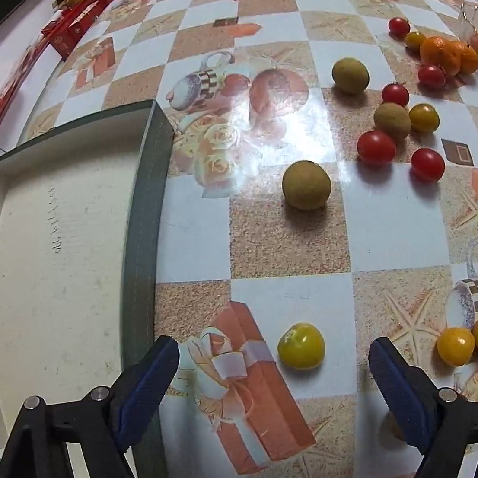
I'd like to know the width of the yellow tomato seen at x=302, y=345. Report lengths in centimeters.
2.2cm
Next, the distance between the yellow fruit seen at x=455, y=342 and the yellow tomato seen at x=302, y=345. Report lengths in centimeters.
8.2cm
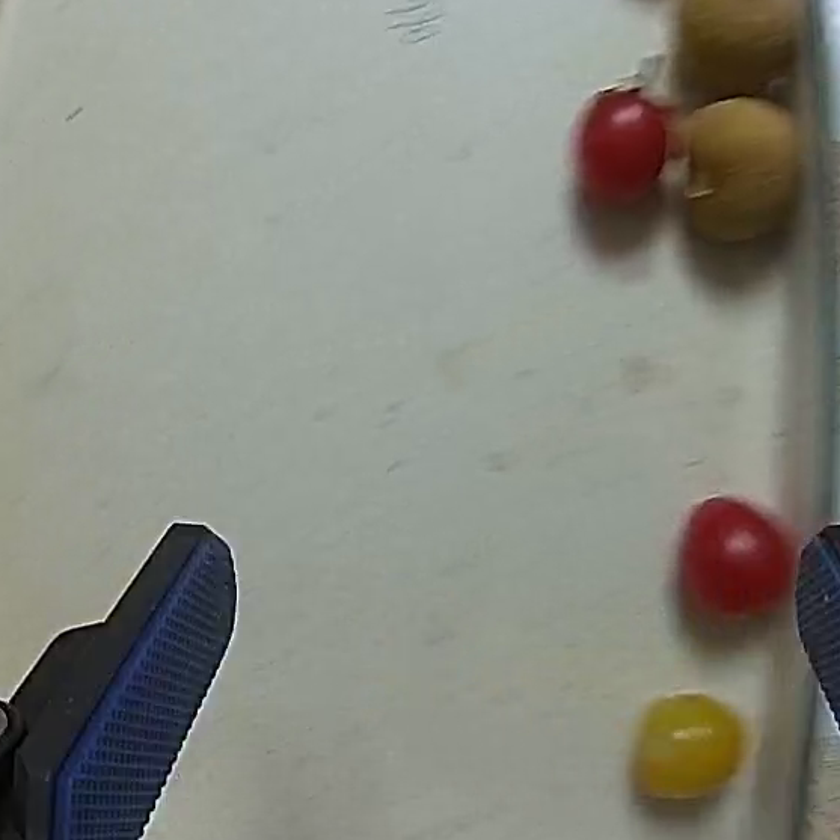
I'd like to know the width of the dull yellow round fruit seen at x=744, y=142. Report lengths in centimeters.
2.3cm
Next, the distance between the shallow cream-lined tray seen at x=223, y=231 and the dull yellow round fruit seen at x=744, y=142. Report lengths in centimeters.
11.3cm
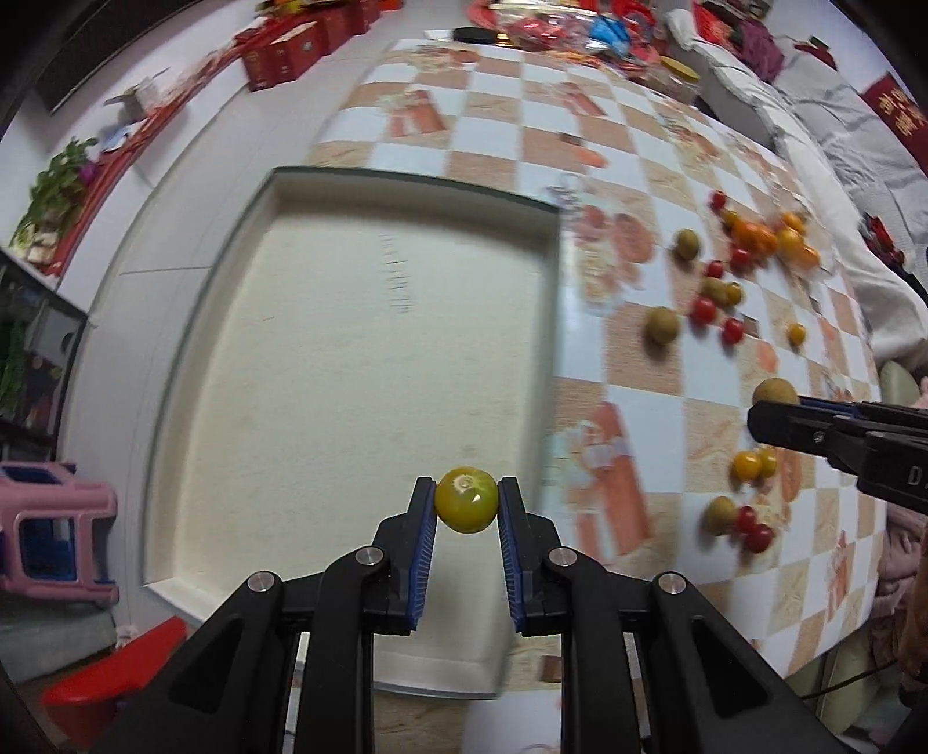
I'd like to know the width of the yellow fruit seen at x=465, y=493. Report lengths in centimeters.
2.1cm
